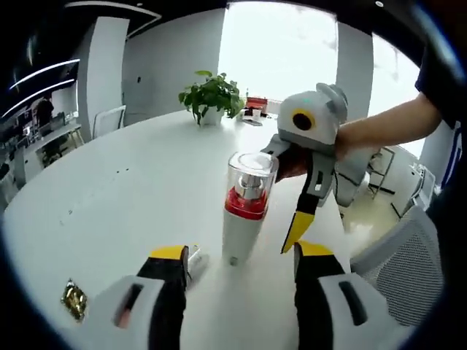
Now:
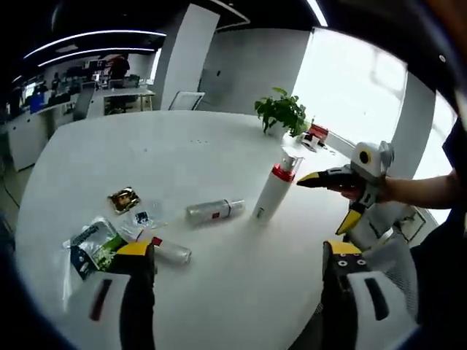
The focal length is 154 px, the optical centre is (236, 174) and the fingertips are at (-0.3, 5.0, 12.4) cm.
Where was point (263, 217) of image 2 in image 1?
[239, 263]
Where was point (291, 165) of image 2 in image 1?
[256, 189]
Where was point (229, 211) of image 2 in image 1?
[189, 275]
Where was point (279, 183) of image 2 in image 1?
[246, 224]
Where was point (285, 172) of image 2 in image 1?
[250, 202]
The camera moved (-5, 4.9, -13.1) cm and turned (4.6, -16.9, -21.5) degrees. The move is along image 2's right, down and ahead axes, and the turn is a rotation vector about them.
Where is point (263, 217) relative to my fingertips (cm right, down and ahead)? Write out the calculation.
In image 1: (239, 263)
Lens distortion: too large to triangulate
Estimated depth ≈ 29.9 cm
Right of the camera ≈ 5.6 cm
Down from the camera ≈ 8.8 cm
Offset = (right, down, depth) − fingertips = (5.6, 8.8, 29.9) − (-0.3, 5.0, 12.4) = (5.9, 3.8, 17.5) cm
Between the fingers? no
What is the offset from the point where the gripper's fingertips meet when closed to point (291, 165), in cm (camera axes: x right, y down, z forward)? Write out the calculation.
In image 1: (256, 189)
Lens distortion: small
With the camera's turn undone = (256, 189) rotated by (-4.6, 16.9, 21.5) degrees = (295, 219)
Shift in y = 219 − 165 = 54 px
Pixels from centre = 219 − 174 = 45 px
Depth = (focal length × move down − pixels from centre × move ahead) ÷ shift = (154 × 4.9 − 45 × (-13.1)) ÷ 54 = (754.6 − (-589.5)) ÷ 54 = 1344.1 ÷ 54 = 24.9 cm
Right of the camera ≈ 9.3 cm
Down from the camera ≈ -1.4 cm
Offset = (right, down, depth) − fingertips = (9.3, -1.4, 24.9) − (-0.3, 5.0, 12.4) = (9.6, -6.4, 12.5) cm
Between the fingers? no
